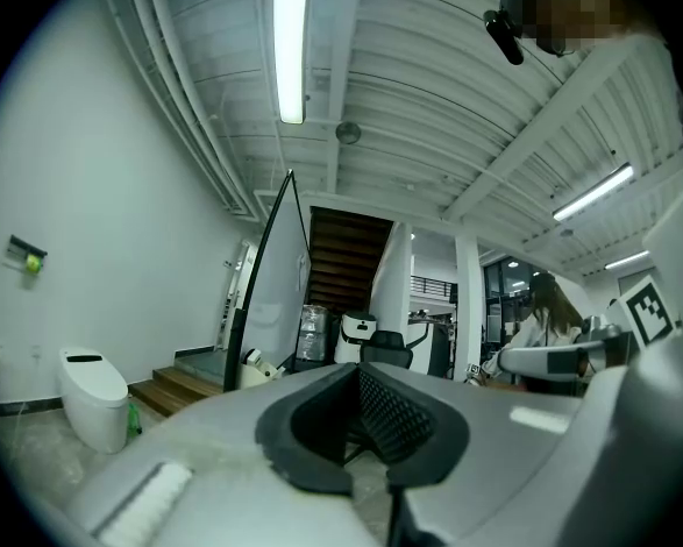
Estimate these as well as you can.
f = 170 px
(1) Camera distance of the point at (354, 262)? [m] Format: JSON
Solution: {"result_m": 3.03}
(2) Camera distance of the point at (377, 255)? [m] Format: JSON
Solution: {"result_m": 2.91}
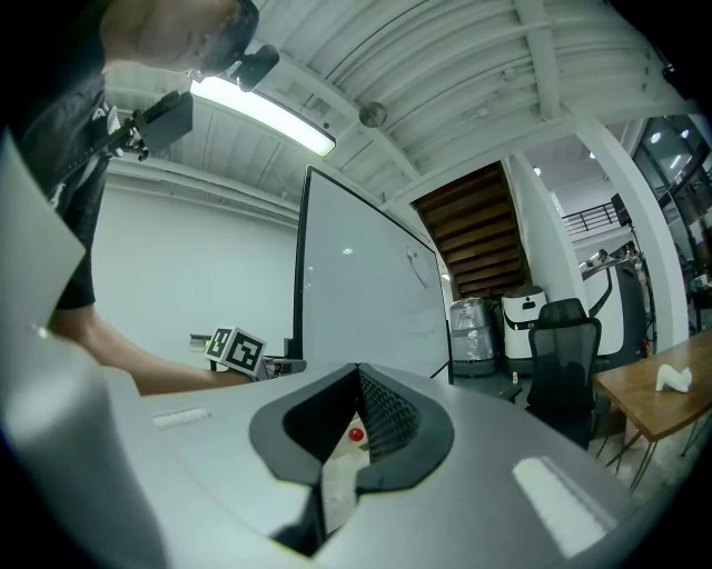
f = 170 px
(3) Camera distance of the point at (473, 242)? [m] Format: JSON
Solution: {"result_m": 2.21}
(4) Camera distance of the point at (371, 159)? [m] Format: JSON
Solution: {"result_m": 1.60}
